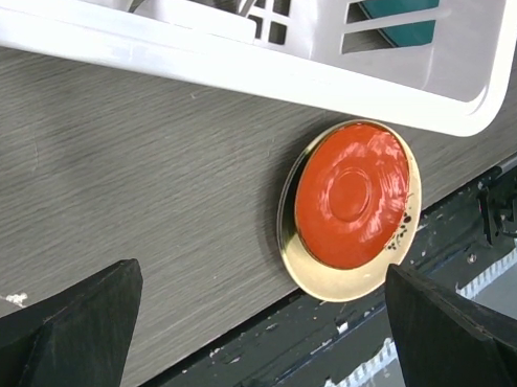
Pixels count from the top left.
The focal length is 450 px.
### Which way across the photo must the dish rack at column 264, row 50 be dragged so that it reaches the red saucer at column 351, row 202? Answer right or left.
Right.

### Image-space vertical direction needed to move the dish rack at column 264, row 50 onto the red saucer at column 351, row 202: up or down?
Down.

### Does sliding the dish rack at column 264, row 50 across to the red saucer at column 351, row 202 bring it closer to the camera or take it farther from the camera?
Farther.

